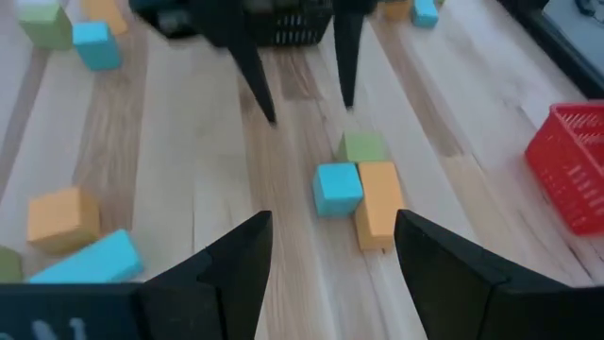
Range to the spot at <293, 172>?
26.0 cm

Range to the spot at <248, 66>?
18.8 cm

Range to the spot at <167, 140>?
26.3 cm

